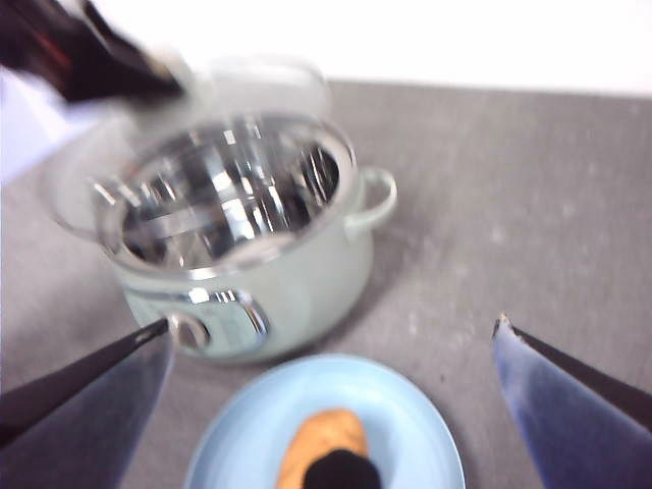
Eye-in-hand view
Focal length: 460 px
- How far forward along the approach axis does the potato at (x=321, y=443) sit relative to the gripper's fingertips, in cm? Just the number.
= 12.5
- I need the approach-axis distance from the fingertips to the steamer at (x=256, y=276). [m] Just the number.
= 0.196
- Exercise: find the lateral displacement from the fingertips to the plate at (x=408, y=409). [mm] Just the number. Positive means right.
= +60
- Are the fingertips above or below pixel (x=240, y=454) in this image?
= above
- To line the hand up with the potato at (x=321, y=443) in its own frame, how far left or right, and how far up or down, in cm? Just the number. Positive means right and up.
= (-0.8, -16.5)
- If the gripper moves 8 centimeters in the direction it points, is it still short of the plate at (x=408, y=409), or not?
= yes
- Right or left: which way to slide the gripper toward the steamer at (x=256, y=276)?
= left
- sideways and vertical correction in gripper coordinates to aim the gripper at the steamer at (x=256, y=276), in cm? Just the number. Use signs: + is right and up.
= (-5.8, -7.5)
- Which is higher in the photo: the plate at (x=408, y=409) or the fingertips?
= the fingertips
